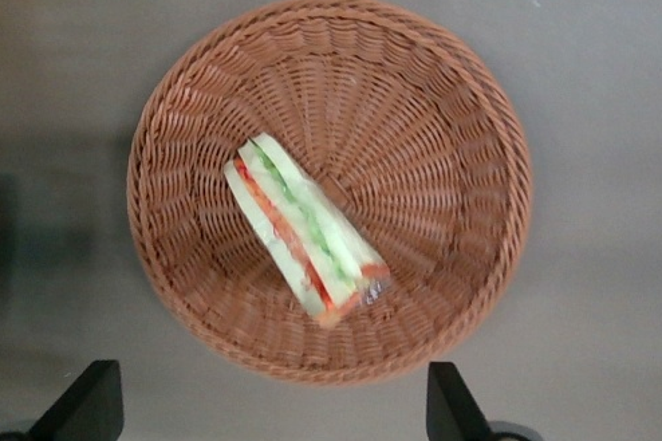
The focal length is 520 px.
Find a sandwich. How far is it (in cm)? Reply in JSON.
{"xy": [304, 228], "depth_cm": 34.3}
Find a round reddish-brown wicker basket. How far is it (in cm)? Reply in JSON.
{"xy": [448, 142], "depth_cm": 40.6}
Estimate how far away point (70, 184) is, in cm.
44.0
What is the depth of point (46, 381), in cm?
49.1
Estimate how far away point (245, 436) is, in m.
0.50
